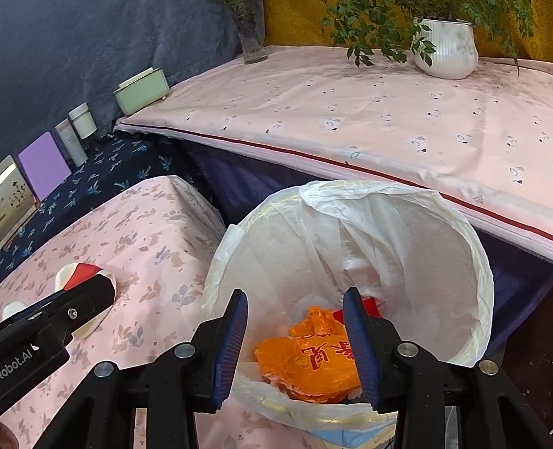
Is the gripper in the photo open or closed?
It is open.
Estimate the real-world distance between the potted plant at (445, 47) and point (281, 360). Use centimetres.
61.9
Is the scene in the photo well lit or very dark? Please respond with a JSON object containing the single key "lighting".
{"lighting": "well lit"}
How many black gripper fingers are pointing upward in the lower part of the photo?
Two black gripper fingers are pointing upward.
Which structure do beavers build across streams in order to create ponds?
Beavers build dams across streams in order to create ponds.
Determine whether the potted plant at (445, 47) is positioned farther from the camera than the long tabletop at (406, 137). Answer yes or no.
yes
